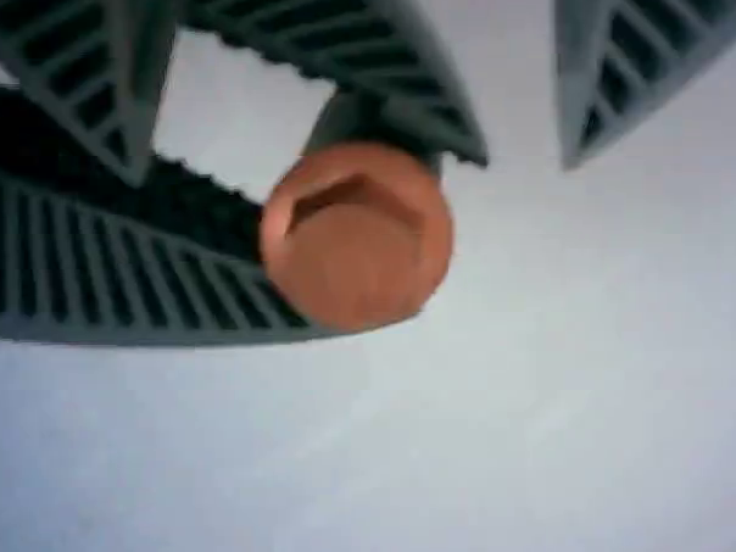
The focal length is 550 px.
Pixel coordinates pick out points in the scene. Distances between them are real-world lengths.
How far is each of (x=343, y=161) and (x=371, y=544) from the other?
0.654ft

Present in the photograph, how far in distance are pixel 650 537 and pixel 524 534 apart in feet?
0.16

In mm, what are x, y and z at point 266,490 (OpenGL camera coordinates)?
(-43, -90, -232)

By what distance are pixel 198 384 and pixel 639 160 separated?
0.761 feet

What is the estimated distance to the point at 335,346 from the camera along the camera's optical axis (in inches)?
9.73

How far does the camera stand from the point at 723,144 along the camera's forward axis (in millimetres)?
266

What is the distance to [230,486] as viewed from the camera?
23.3 centimetres

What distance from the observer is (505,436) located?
23.4cm

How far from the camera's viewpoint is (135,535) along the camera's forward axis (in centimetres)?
23.0

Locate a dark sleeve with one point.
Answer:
(346, 118)

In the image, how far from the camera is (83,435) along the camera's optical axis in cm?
24.3

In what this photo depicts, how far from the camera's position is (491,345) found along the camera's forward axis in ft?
0.80

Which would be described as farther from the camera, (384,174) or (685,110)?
(685,110)

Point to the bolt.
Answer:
[356,239]

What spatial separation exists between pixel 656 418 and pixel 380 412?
116 millimetres

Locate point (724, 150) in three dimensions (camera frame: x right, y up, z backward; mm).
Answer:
(172, 61, -265)

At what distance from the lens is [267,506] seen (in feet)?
0.75
